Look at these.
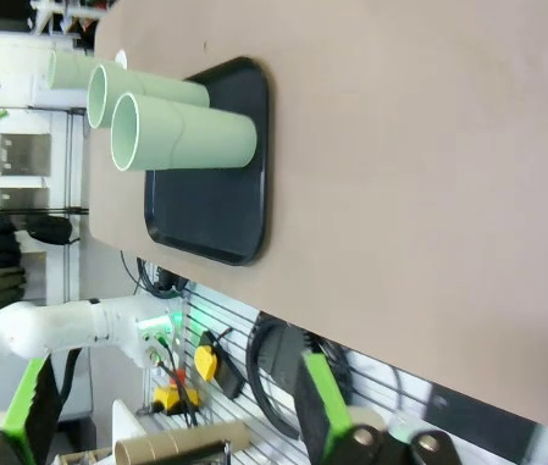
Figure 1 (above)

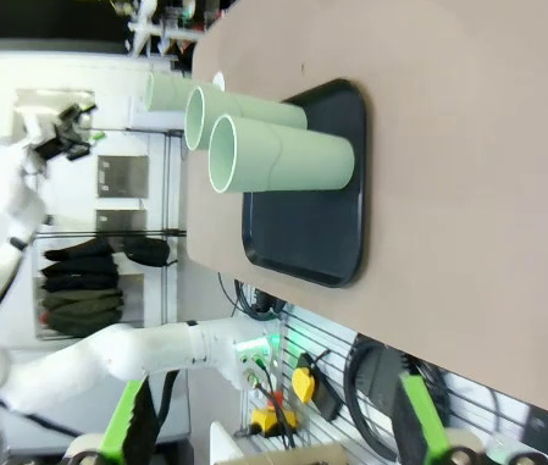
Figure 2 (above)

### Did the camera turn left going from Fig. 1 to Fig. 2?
Yes.

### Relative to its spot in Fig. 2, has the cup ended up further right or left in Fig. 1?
Left.

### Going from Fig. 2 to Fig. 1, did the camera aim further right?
Yes.

